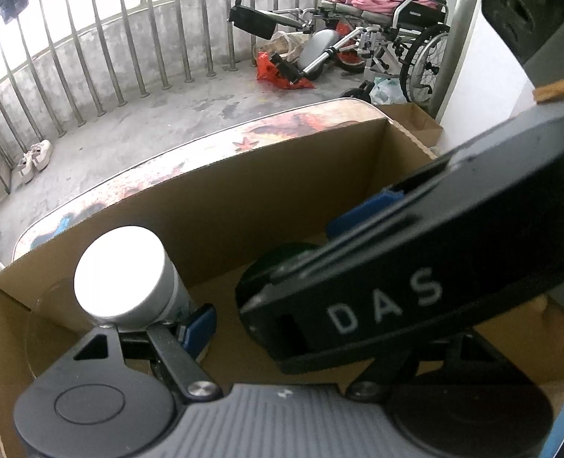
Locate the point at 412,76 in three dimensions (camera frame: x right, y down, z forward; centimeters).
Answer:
(65.6, -78.6, 113.7)

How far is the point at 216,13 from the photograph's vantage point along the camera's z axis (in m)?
1.28

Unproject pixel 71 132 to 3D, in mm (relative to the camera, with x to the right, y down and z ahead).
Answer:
(-1333, -638, 1296)

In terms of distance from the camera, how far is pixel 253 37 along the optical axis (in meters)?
1.50

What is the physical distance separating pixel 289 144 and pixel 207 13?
173.3cm

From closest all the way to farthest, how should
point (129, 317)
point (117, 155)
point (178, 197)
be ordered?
point (129, 317), point (178, 197), point (117, 155)

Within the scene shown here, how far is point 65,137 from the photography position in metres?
1.27

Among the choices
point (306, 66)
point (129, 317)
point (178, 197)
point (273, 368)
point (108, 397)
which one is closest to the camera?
point (108, 397)

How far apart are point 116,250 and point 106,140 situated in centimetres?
147.1

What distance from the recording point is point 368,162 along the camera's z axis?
0.22 meters

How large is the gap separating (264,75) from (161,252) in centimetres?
154.8

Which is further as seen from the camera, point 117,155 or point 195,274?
point 117,155

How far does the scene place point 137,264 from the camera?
11.6cm

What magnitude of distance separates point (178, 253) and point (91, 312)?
0.292 feet

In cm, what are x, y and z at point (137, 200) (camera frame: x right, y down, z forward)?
(-8.3, -1.7, 14.2)

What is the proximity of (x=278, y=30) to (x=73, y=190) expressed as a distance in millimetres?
1411

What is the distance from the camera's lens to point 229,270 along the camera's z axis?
23.3 cm

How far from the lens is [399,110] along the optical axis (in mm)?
1160

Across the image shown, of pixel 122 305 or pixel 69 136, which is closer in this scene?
pixel 122 305

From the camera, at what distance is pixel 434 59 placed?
1.09 meters

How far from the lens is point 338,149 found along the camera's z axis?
192 mm

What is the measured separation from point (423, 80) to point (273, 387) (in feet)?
5.65
